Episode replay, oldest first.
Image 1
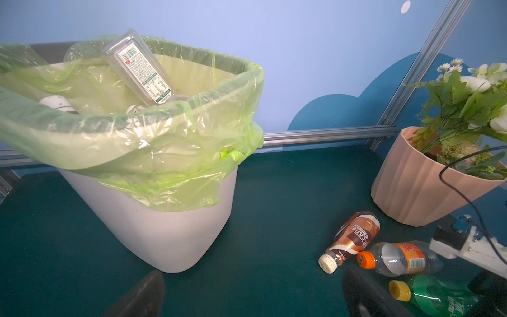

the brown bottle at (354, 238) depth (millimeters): 360
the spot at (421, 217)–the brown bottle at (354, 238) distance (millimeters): 205
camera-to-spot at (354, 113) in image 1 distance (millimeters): 635
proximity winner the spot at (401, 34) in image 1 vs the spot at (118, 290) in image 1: spot at (118, 290) in image 1
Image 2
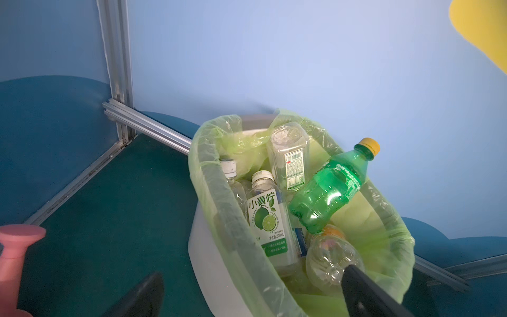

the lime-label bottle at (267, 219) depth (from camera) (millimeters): 261
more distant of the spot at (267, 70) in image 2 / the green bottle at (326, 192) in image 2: spot at (267, 70) in image 2
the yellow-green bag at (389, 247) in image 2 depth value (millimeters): 235
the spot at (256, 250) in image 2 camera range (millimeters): 138
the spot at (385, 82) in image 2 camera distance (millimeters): 314
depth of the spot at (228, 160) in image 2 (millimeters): 249
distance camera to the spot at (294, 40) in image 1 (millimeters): 433
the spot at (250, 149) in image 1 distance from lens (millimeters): 228
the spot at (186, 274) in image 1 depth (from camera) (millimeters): 327
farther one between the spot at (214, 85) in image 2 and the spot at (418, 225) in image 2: spot at (418, 225) in image 2
